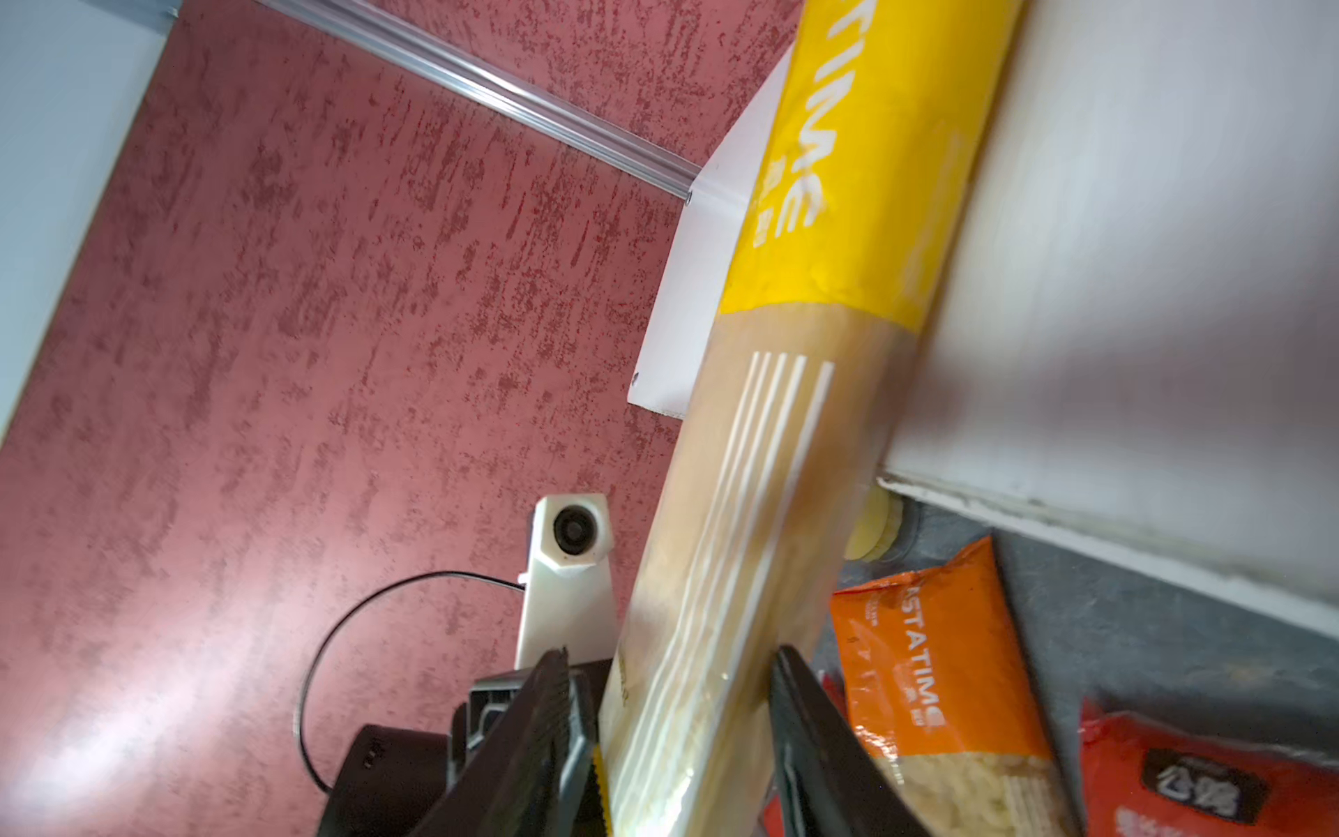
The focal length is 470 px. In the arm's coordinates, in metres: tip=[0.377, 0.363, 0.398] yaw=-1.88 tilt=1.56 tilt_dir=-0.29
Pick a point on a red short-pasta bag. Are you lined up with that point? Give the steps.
Red short-pasta bag: at (1169, 782)
Going straight down, the gripper lands at: (826, 721)
Error right in the picture: about -0.075 m, ignoring height (the point only appears right of the landing spot because of the viewpoint)
Error up in the picture: about 0.071 m, ignoring height (the point only appears below the landing spot because of the viewpoint)
Picture right, in the arm's axes = (cos(yaw), sin(yaw)) = (cos(-1.88), sin(-1.88)) = (-0.304, -0.953)
Picture up, in the arm's axes = (-sin(yaw), cos(yaw)) = (0.953, -0.304)
Move = error right * picture right + error up * picture up = -0.075 * (-0.304, -0.953) + 0.071 * (0.953, -0.304) = (0.090, 0.050) m
New position = tip + move = (0.377, 0.363) + (0.090, 0.050) = (0.467, 0.413) m
Distance to move = sqrt(0.090^2 + 0.050^2) = 0.103 m
Lined up (within 0.02 m)? 0.103 >= 0.02, so no
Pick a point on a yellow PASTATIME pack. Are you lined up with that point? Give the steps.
Yellow PASTATIME pack: at (895, 65)
Going straight down, the gripper lands at: (826, 721)
Error right in the picture: about 0.109 m
Error up in the picture: about 0.042 m
Picture right, in the arm's axes = (cos(yaw), sin(yaw)) = (cos(-1.88), sin(-1.88)) = (-0.304, -0.953)
Picture up, in the arm's axes = (-sin(yaw), cos(yaw)) = (0.953, -0.304)
Move = error right * picture right + error up * picture up = 0.109 * (-0.304, -0.953) + 0.042 * (0.953, -0.304) = (0.007, -0.117) m
New position = tip + move = (0.377, 0.363) + (0.007, -0.117) = (0.384, 0.246) m
Distance to move = sqrt(0.007^2 + (-0.117)^2) = 0.117 m
Lined up (within 0.02 m)? 0.117 >= 0.02, so no
